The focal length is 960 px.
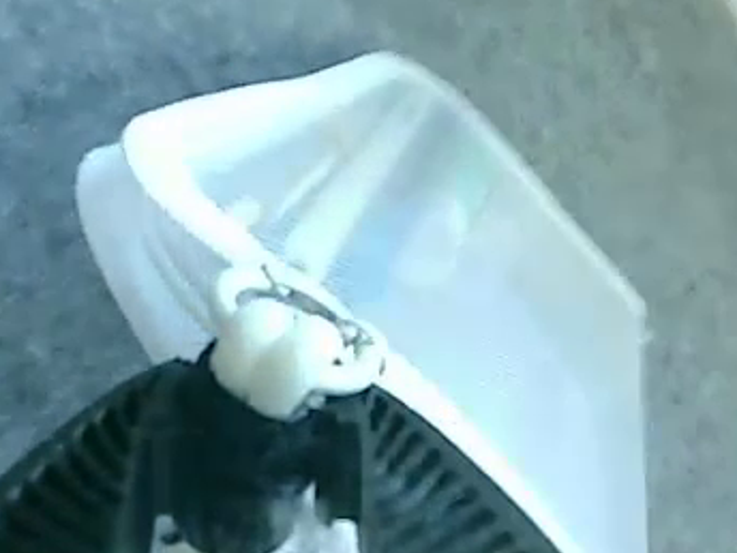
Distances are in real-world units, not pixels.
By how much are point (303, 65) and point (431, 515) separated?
235 millimetres

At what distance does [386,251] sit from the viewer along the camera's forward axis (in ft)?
0.943

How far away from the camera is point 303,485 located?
11.5 centimetres

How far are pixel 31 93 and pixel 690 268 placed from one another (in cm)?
26.7

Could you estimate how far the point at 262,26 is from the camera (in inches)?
12.12

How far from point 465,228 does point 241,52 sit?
0.093 meters

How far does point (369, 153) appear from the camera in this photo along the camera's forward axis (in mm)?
294

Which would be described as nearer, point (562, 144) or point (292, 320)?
point (292, 320)

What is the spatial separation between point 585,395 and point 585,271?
4.8 centimetres

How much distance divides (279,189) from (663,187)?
0.662 ft

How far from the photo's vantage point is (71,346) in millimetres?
239

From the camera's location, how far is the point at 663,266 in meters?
0.387

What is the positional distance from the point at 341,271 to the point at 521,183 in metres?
0.107

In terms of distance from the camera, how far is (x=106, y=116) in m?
0.264

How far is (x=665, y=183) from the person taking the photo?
0.407 meters

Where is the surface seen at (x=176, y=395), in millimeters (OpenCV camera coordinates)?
(-23, 14, 116)

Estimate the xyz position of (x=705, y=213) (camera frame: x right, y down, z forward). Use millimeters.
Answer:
(142, -27, 416)

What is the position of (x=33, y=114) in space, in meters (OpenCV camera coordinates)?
(-0.090, -0.043, 0.251)

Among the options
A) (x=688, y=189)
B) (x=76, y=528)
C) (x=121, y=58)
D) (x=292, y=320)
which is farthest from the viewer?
(x=688, y=189)

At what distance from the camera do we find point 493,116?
1.179 feet

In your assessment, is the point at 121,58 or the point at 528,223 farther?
the point at 528,223

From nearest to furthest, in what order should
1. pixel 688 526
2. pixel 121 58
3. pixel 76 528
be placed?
pixel 76 528, pixel 121 58, pixel 688 526

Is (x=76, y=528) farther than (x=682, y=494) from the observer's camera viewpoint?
No
